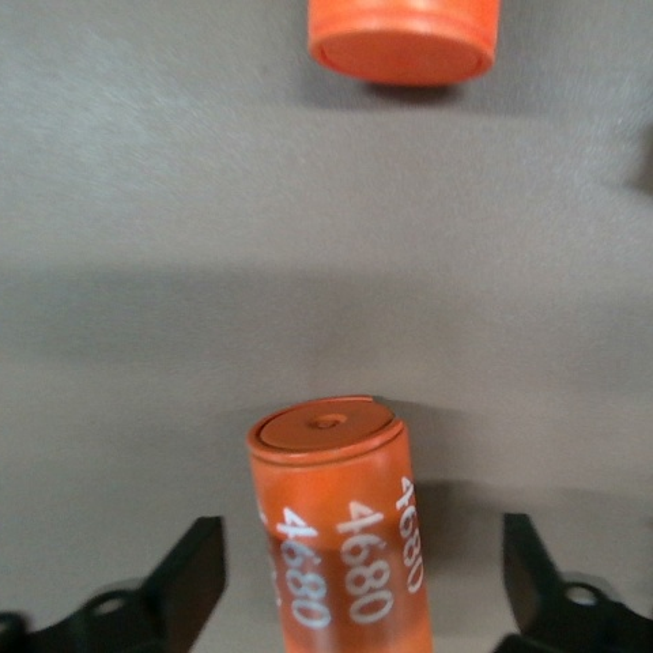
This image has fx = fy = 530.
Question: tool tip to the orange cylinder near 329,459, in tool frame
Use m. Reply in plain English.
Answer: In the end effector's own frame, reaching the orange cylinder near 329,459 takes a move of 0.007 meters left, 0.033 meters up and 0.030 meters back.

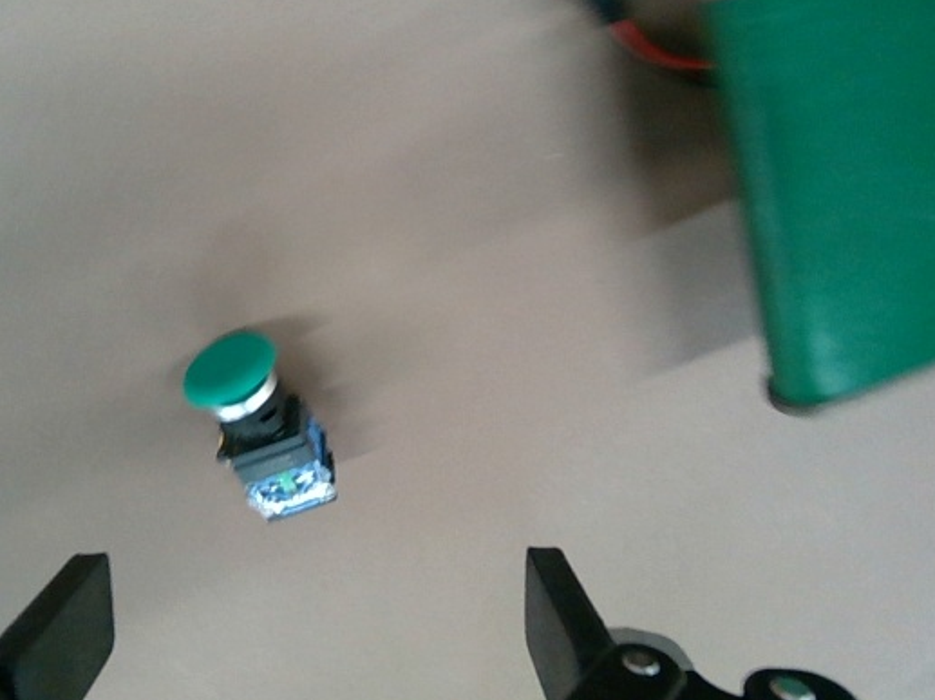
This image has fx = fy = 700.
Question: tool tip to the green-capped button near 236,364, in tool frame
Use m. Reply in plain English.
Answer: In the end effector's own frame, reaching the green-capped button near 236,364 takes a move of 0.041 meters left, 0.028 meters up and 0.109 meters forward.

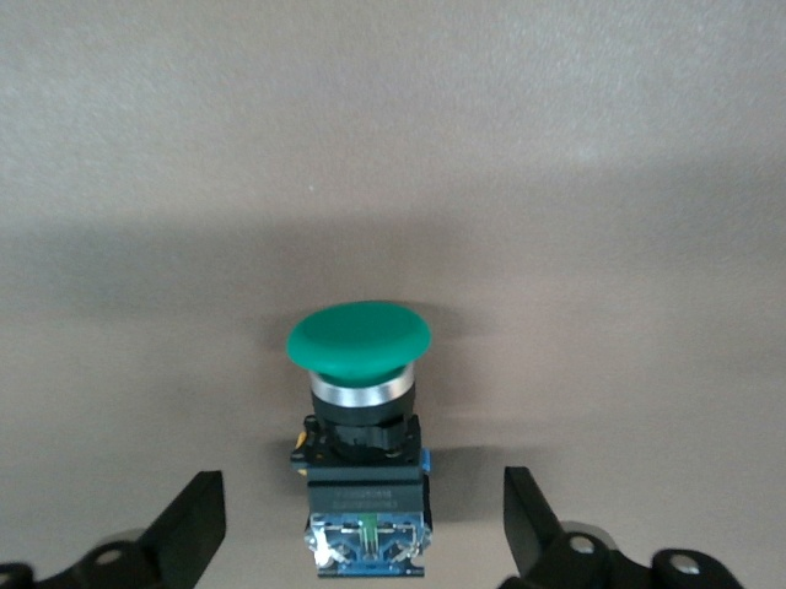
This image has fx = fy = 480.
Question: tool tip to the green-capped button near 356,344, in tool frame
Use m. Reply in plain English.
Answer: In the end effector's own frame, reaching the green-capped button near 356,344 takes a move of 0.000 meters left, 0.054 meters up and 0.036 meters back.

